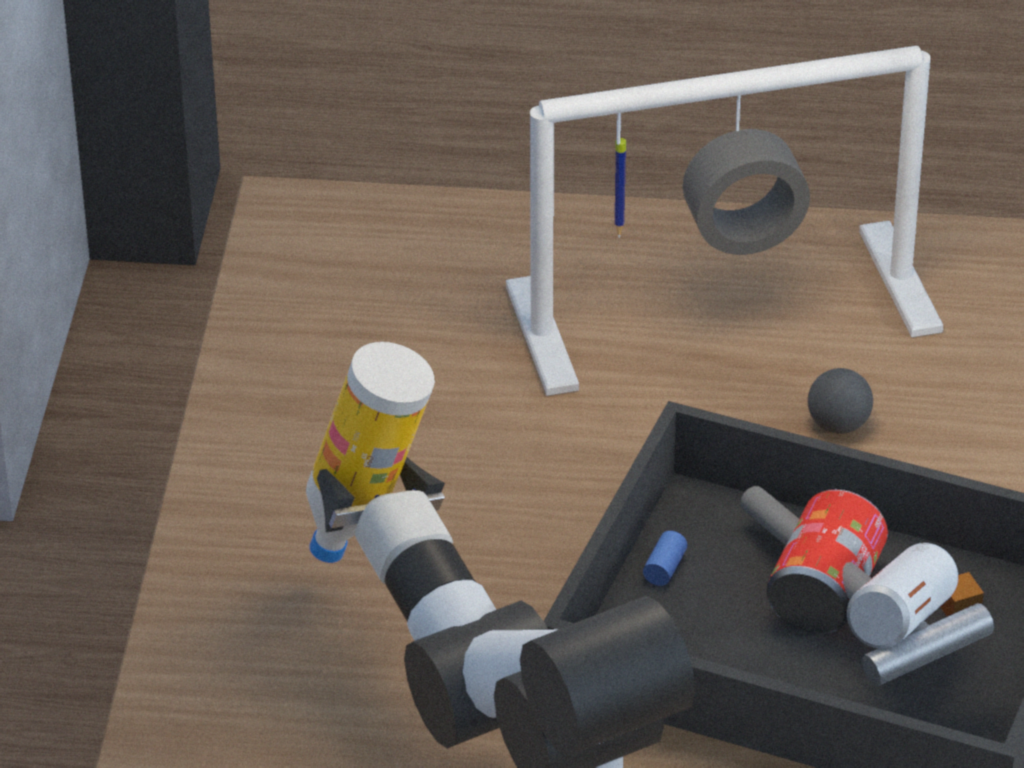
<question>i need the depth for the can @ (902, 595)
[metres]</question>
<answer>2.95</answer>
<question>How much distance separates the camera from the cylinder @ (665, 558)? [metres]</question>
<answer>3.14</answer>
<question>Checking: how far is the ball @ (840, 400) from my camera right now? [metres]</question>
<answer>3.26</answer>
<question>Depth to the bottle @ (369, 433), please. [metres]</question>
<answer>2.98</answer>
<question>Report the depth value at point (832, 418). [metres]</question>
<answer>3.26</answer>
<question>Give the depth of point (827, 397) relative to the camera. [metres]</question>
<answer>3.26</answer>
